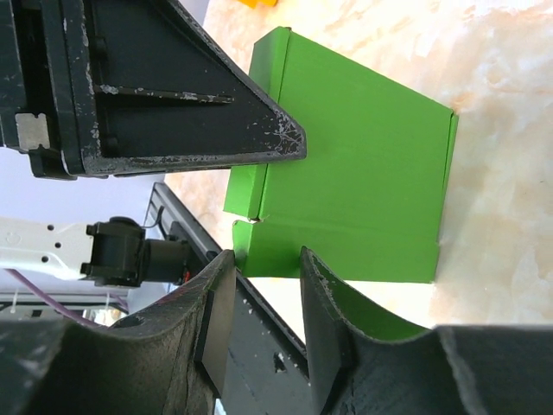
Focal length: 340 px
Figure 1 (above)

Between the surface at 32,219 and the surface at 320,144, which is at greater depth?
surface at 32,219
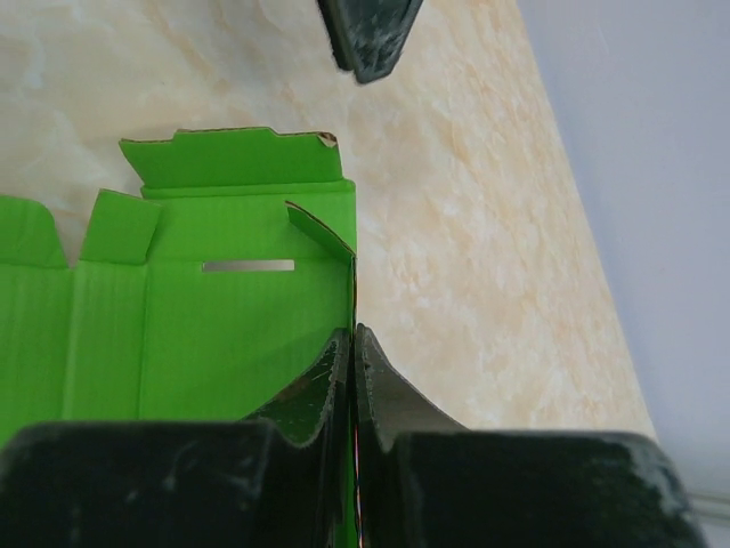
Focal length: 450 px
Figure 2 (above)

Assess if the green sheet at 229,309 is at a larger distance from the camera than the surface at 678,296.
no
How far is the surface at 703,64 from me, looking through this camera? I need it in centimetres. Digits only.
44.6
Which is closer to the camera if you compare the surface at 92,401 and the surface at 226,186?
surface at 92,401
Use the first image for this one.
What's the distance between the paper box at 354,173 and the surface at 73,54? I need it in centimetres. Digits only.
12.0
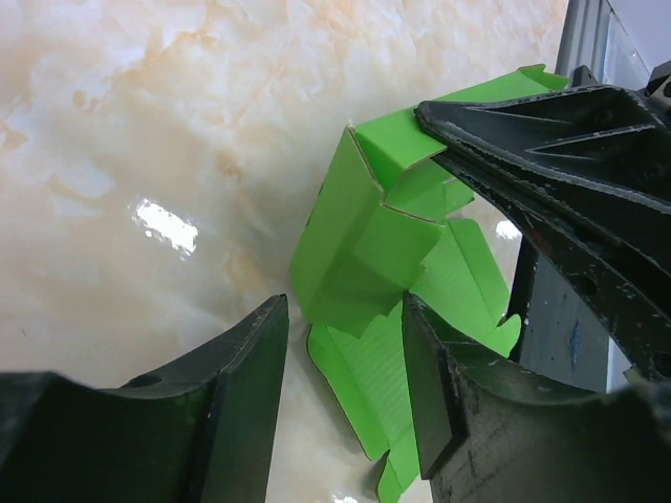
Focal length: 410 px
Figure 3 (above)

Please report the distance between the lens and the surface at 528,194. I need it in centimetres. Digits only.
13.1
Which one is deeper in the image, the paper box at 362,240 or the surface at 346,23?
surface at 346,23
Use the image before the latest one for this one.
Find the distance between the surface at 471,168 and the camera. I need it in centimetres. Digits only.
37.5
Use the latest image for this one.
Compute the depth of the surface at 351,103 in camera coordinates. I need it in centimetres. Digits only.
23.5
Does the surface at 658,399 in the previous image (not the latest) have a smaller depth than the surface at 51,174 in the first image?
no
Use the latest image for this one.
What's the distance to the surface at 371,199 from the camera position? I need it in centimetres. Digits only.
11.8
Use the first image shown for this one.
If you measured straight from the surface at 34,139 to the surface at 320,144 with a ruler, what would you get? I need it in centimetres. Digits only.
10.5
